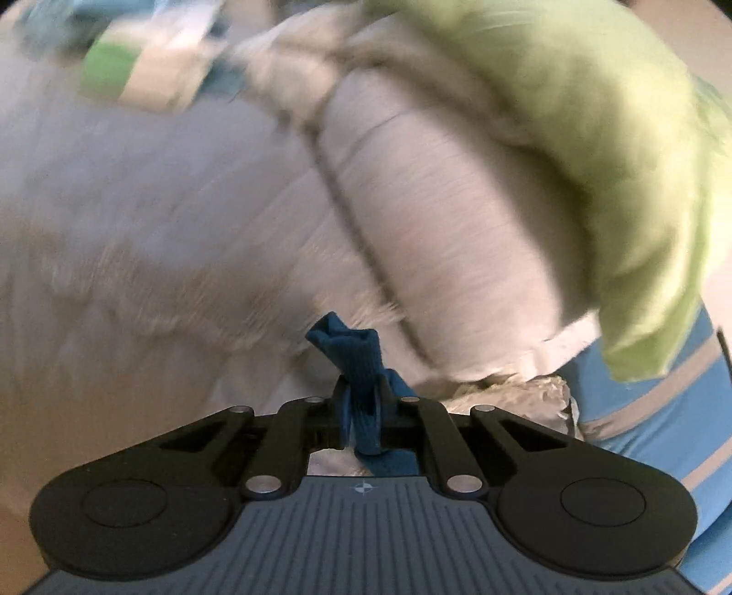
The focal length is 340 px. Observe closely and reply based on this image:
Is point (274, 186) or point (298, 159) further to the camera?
point (298, 159)

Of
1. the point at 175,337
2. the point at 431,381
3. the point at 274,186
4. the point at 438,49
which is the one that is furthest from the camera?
the point at 431,381

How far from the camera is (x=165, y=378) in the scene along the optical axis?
15.9cm

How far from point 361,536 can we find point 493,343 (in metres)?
0.222

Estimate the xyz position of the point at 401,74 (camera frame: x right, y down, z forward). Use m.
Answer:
(0.034, -0.210, 0.253)

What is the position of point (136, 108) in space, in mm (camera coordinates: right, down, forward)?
(-196, -170, 204)

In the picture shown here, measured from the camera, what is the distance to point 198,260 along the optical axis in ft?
0.620

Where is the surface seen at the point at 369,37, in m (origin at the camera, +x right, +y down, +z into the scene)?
(0.005, -0.259, 0.250)

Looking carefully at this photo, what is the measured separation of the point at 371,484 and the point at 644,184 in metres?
0.188

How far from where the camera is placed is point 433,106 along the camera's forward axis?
0.788ft

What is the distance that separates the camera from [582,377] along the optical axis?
45.3 cm

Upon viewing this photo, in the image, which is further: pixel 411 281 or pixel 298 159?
pixel 298 159

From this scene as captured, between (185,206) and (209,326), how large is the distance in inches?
3.30

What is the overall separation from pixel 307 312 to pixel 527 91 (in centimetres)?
21.3

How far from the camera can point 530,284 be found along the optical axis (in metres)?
0.217

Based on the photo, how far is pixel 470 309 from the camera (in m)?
0.243

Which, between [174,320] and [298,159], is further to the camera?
[298,159]

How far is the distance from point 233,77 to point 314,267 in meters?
0.297

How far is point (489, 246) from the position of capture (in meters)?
0.225

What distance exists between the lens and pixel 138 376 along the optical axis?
148mm

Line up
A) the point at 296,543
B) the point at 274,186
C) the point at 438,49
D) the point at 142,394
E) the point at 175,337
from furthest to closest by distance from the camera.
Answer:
the point at 274,186 → the point at 438,49 → the point at 175,337 → the point at 142,394 → the point at 296,543

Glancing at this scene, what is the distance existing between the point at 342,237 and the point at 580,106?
0.226 metres

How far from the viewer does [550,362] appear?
1.188 ft
